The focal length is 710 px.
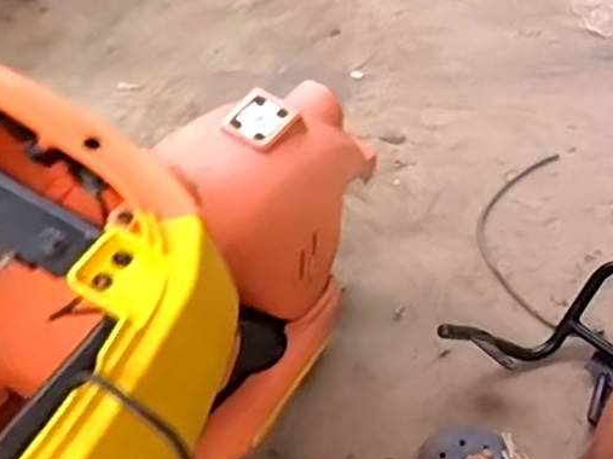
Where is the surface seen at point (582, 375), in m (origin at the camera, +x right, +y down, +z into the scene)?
(0.351, 0.187, 0.851)

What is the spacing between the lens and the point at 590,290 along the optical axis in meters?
0.85

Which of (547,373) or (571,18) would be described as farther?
(571,18)

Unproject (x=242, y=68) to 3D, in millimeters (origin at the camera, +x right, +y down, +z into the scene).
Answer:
(-100, -290, 1389)

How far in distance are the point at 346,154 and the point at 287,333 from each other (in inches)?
8.16

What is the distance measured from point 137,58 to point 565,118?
815mm

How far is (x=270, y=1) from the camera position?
147.8 cm

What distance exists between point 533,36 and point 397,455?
0.81 metres

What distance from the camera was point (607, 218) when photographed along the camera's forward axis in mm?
976

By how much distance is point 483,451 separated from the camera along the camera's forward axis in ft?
2.57

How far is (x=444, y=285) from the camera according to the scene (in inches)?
39.52

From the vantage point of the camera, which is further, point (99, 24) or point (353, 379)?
point (99, 24)

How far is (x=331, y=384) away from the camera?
0.96m

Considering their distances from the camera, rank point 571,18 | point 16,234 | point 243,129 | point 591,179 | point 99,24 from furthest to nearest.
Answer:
point 99,24 > point 571,18 > point 591,179 > point 243,129 > point 16,234

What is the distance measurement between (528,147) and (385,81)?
0.964 ft

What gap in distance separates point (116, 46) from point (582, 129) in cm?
90.5

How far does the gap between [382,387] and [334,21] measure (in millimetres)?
755

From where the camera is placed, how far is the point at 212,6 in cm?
152.1

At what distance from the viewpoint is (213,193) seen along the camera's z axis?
0.68 m

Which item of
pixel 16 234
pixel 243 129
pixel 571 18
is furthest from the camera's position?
pixel 571 18

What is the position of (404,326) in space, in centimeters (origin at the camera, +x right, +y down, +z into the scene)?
(13.7, 13.5, 98.0)

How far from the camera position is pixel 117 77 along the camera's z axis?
1.47 m

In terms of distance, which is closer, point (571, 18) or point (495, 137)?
point (495, 137)
